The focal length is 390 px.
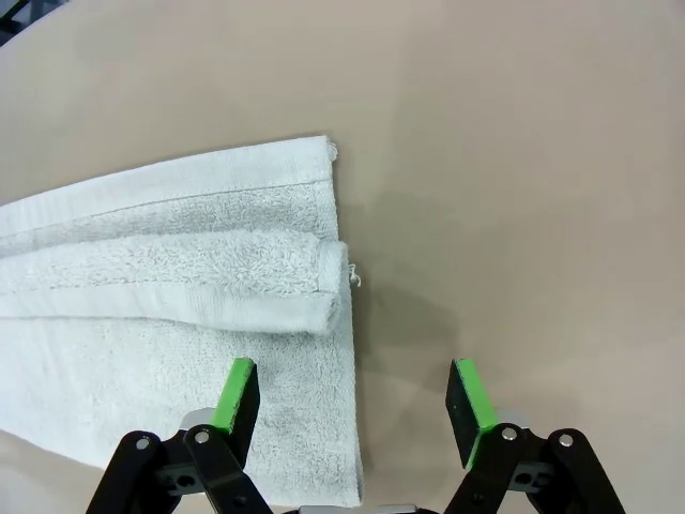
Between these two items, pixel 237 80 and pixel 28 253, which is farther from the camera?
pixel 28 253

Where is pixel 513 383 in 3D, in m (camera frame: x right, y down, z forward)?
(0.071, 0.050, 0.146)

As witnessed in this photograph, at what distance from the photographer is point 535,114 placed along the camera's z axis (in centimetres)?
12.1

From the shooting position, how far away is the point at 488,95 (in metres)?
0.122

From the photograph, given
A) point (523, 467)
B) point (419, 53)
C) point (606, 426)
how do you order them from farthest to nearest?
point (606, 426), point (419, 53), point (523, 467)

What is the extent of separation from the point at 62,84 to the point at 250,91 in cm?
11.1

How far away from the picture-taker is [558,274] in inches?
5.25

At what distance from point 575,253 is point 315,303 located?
0.327ft

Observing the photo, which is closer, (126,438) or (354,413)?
(126,438)

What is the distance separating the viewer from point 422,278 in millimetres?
142

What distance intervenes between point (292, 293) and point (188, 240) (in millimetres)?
48

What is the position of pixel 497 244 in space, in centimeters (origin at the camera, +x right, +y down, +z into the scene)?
(5.6, -0.8, 13.5)

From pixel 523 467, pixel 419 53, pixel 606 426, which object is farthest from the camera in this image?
pixel 606 426

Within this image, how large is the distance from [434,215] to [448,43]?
64 millimetres

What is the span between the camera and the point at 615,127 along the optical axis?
11.6 cm

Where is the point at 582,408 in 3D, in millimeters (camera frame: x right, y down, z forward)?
(109, 65, 144)

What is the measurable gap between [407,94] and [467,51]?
2.8 cm

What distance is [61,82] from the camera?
0.143 metres

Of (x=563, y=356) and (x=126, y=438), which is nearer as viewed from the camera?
(x=126, y=438)

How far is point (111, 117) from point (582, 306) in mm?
218

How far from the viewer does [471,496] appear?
0.071m

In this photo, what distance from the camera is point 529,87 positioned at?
0.391ft

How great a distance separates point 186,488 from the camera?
3.47 inches
